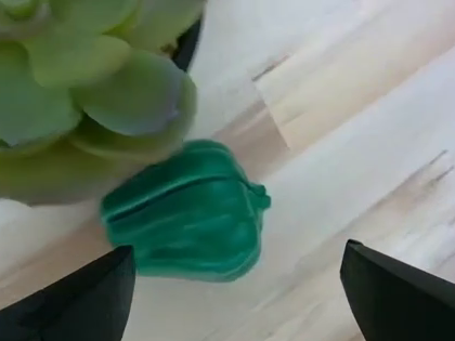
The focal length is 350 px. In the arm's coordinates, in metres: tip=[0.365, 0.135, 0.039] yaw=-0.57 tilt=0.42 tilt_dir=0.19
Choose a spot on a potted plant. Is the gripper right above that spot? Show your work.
Potted plant: pixel (27, 88)
Where the gripper would land: (228, 255)
Offset right in the image ≈ -0.053 m
Offset up in the image ≈ 0.041 m
Image right, in the arm's axes = (cos(yaw), sin(yaw)) = (cos(-0.57), sin(-0.57)) = (0.842, -0.540)
Image up, in the arm's axes = (-sin(yaw), cos(yaw)) = (0.540, 0.842)
Move = offset right × image right + offset up × image up = -0.053 × (0.842, -0.540) + 0.041 × (0.540, 0.842) = (-0.022, 0.063) m
Goal = tip + move = (0.365, 0.135) + (-0.022, 0.063) = (0.343, 0.198) m
Distance to move = √((-0.022)² + 0.063²) = 0.067 m
Lined up (within 0.02 m)? 0.067 ≥ 0.02, so no
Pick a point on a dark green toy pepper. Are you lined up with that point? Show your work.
Dark green toy pepper: pixel (183, 212)
Where the gripper would land: (228, 255)
Offset right in the image ≈ -0.015 m
Offset up in the image ≈ 0.014 m
Image right, in the arm's axes = (cos(yaw), sin(yaw)) = (cos(-0.57), sin(-0.57)) = (0.842, -0.540)
Image up, in the arm's axes = (-sin(yaw), cos(yaw)) = (0.540, 0.842)
Move = offset right × image right + offset up × image up = -0.015 × (0.842, -0.540) + 0.014 × (0.540, 0.842) = (-0.005, 0.020) m
Goal = tip + move = (0.365, 0.135) + (-0.005, 0.020) = (0.360, 0.155) m
Distance to move = √((-0.005)² + 0.020²) = 0.021 m
Lined up (within 0.02 m)? 0.021 ≥ 0.02, so no
